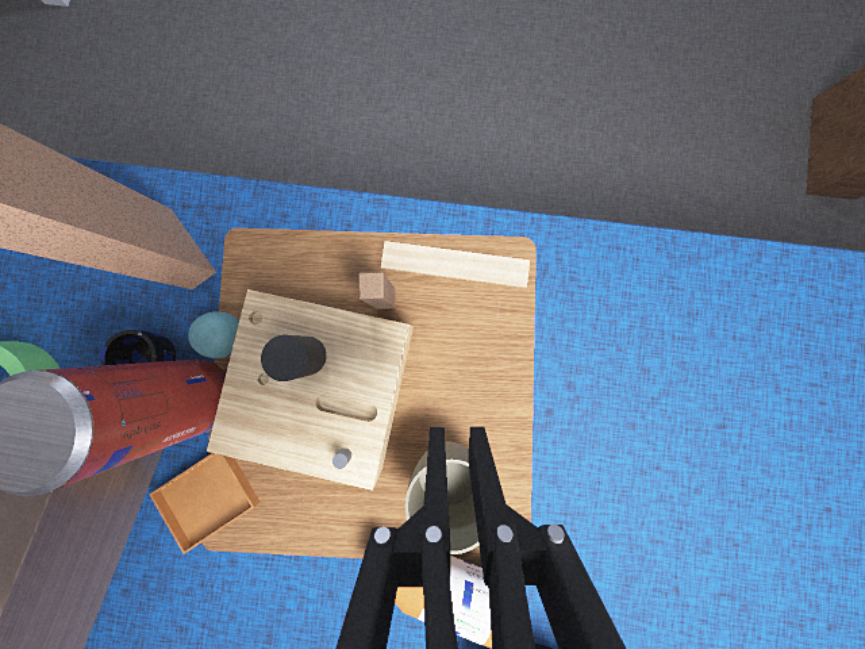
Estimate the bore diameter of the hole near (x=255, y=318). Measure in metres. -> 0.011m
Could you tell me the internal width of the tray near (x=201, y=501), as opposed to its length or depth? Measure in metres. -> 0.056m
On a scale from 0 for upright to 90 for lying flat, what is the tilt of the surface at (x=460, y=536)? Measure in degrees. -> 3°
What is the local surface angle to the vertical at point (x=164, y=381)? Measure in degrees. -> 0°
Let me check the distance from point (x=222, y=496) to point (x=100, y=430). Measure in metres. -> 0.143m
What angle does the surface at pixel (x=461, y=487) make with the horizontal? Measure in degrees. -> 0°
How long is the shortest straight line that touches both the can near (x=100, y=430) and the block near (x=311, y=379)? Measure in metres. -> 0.011m
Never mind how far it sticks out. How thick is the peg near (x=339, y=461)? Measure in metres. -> 0.011m
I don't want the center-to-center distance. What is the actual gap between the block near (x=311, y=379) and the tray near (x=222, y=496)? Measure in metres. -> 0.014m
